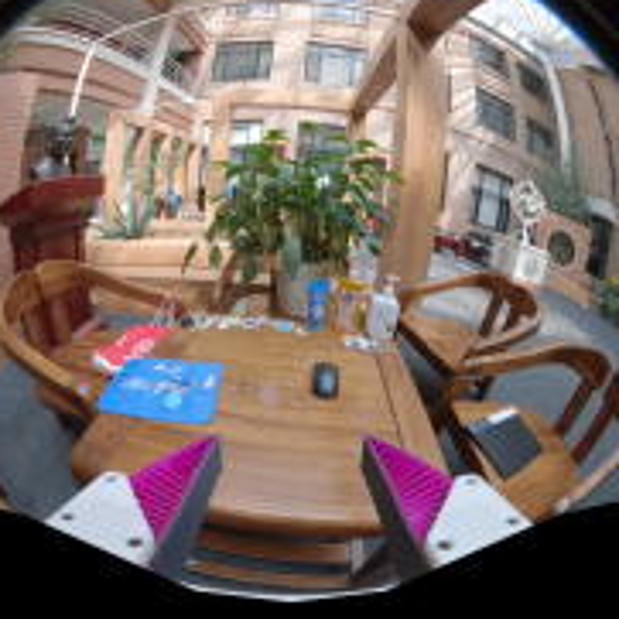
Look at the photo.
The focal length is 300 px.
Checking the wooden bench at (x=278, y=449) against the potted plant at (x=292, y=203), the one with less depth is the wooden bench.
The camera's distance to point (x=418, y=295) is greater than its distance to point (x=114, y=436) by 46.7 inches.
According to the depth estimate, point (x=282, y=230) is 48.2 inches from the camera.
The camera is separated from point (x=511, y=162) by 261.6 inches.
